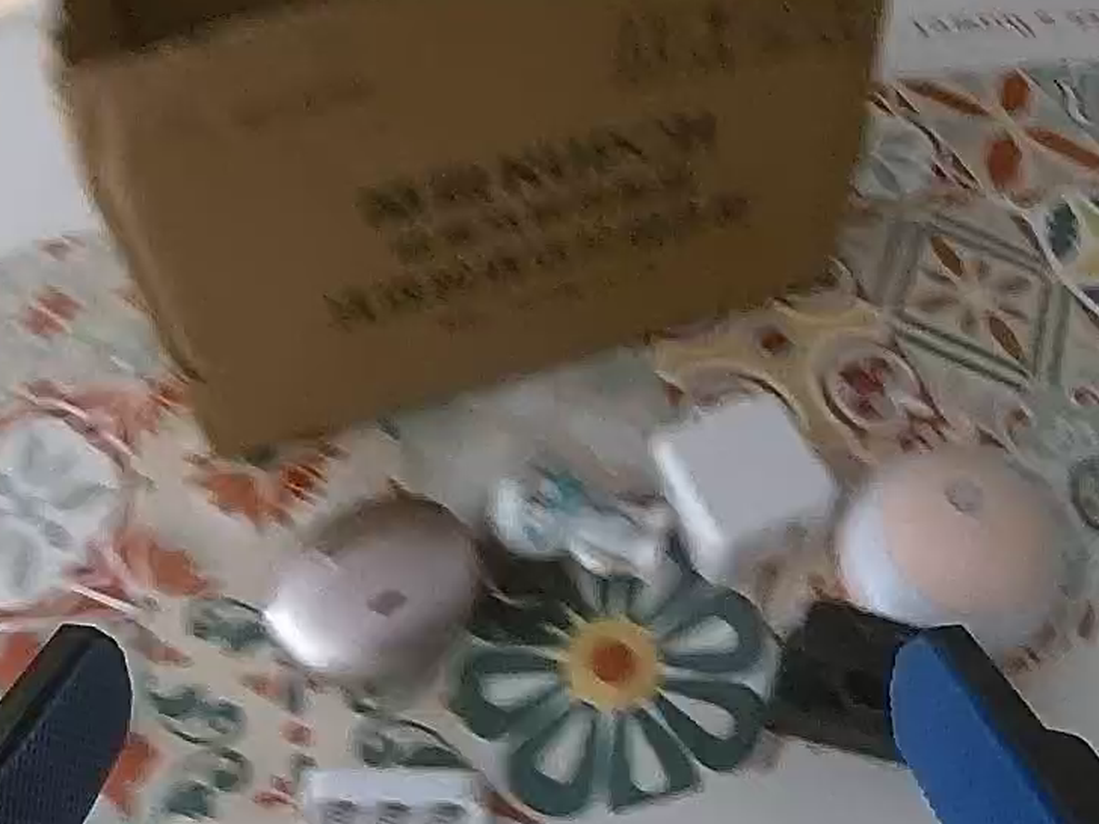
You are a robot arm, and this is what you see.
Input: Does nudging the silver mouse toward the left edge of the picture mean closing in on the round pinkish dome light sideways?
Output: no
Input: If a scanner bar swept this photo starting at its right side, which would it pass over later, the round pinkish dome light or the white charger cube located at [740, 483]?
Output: the white charger cube
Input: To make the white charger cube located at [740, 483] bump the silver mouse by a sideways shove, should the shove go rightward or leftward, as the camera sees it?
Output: leftward
